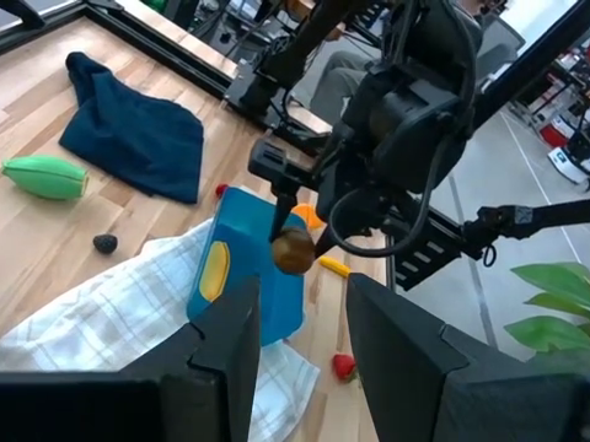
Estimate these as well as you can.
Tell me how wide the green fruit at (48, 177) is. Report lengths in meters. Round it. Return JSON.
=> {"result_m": 0.05}
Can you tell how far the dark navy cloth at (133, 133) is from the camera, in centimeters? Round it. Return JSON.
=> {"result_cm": 60}
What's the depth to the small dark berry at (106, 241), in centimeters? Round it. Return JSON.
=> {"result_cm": 48}
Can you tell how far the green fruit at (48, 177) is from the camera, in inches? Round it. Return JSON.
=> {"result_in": 18}
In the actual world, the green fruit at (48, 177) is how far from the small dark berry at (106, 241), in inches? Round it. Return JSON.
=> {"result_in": 4}
